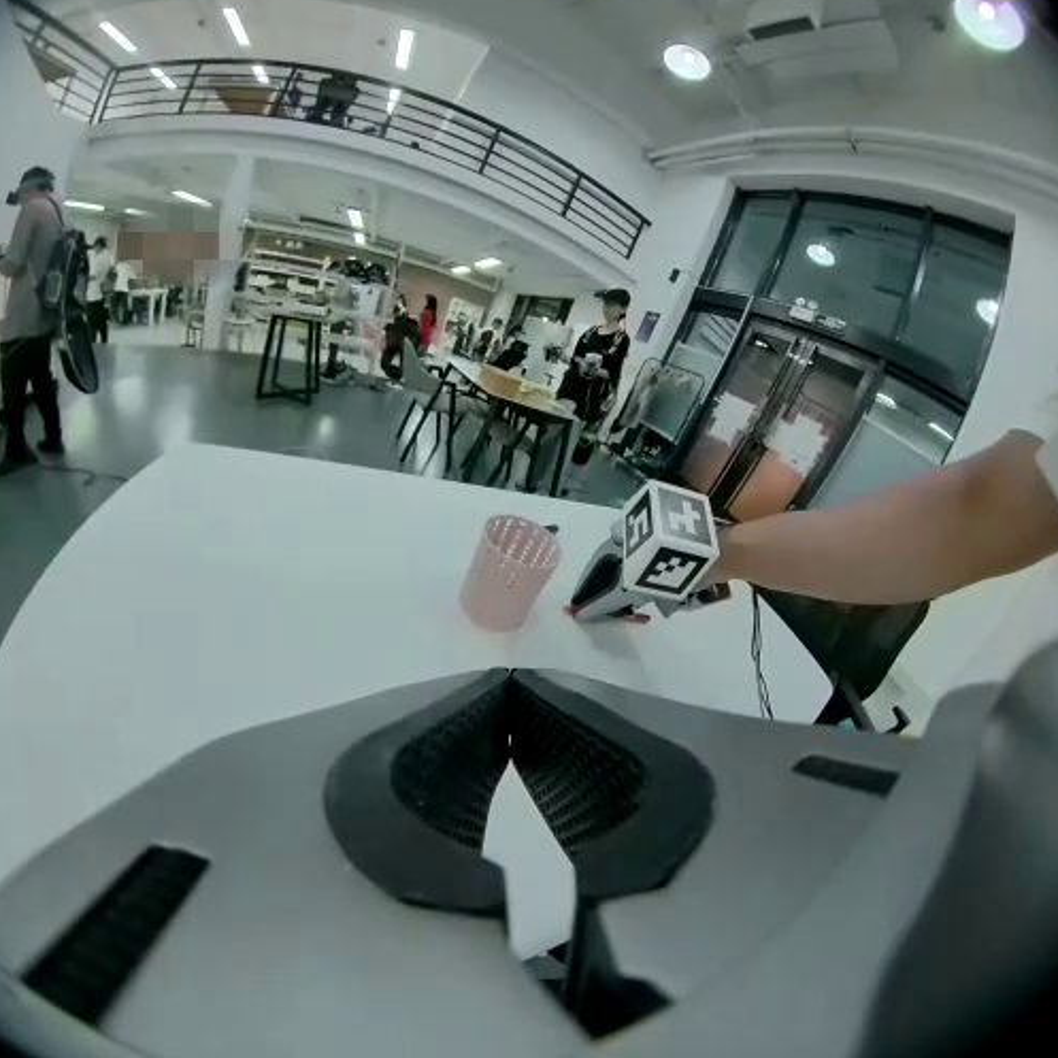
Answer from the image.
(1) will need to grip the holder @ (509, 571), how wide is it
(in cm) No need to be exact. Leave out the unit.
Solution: 8
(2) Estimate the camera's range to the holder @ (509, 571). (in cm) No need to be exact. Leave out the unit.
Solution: 30
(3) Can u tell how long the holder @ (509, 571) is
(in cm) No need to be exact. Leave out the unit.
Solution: 13
